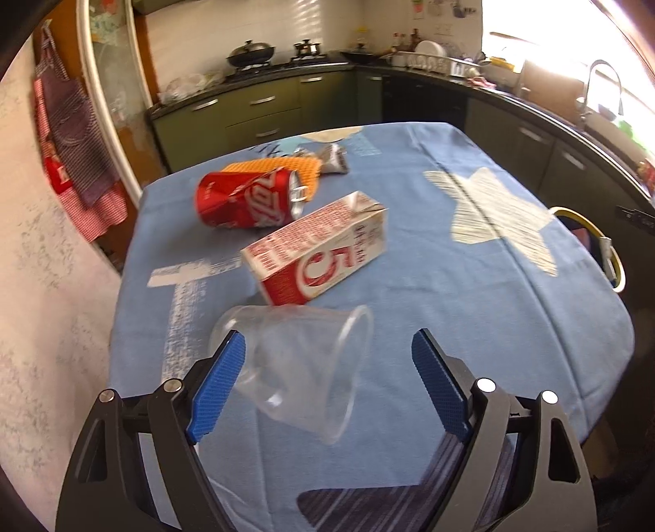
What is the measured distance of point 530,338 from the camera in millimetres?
157

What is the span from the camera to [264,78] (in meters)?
1.08

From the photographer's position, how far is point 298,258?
0.17 metres

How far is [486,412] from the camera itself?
0.06 metres

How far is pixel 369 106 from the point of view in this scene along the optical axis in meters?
1.31

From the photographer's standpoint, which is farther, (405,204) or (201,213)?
(405,204)

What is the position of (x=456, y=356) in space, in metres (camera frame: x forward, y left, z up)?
(0.161, -0.097, -0.064)

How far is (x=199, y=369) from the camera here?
81 mm

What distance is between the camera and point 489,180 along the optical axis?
318mm

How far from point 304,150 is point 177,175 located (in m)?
0.23

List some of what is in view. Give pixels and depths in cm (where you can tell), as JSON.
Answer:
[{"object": "orange wrapper", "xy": [278, 168], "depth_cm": 23.7}, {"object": "clear plastic cup", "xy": [303, 368]}, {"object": "crumpled foil scrap", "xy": [334, 158], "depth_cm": 32.7}, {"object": "red-and-white milk carton", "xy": [319, 258], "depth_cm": 18.0}, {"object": "blue-clothed table", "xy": [471, 327], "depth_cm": 17.4}, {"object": "red soda can", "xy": [250, 201], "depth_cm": 22.8}]

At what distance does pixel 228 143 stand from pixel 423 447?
157.2cm

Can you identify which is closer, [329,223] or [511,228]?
[329,223]

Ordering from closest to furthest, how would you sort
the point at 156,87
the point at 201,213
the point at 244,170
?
1. the point at 201,213
2. the point at 244,170
3. the point at 156,87

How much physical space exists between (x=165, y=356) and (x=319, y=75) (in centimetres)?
160.1

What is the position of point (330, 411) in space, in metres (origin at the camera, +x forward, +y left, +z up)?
(0.146, -0.003, -0.092)

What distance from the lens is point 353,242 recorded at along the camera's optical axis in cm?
19.4

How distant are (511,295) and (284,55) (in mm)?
1983
